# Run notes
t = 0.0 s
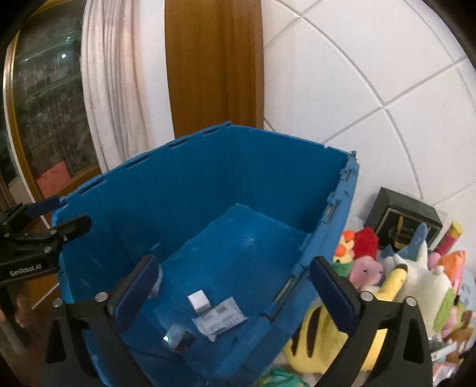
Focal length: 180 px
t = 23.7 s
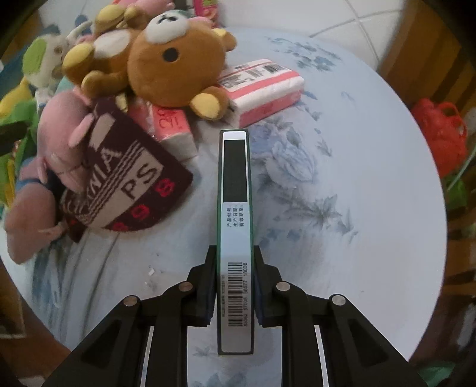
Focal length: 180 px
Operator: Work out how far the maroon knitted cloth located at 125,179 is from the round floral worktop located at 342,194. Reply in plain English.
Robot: The distance separating the maroon knitted cloth located at 125,179 and the round floral worktop located at 342,194 is roughly 9.2 inches.
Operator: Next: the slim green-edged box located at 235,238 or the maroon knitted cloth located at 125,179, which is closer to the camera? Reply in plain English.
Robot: Between the maroon knitted cloth located at 125,179 and the slim green-edged box located at 235,238, the nearer to the camera turns out to be the slim green-edged box.
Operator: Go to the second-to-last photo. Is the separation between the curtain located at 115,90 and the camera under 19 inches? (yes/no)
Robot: no
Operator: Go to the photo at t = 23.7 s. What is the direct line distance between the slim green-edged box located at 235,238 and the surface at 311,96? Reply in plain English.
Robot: The Euclidean distance from the slim green-edged box located at 235,238 to the surface at 311,96 measures 11.2 inches.
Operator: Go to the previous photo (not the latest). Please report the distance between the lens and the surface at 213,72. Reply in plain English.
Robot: The surface at 213,72 has a depth from the camera of 20.8 inches.
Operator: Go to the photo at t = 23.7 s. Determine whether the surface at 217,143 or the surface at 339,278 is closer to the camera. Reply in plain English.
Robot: Between the surface at 217,143 and the surface at 339,278, the one closer to the camera is the surface at 339,278.
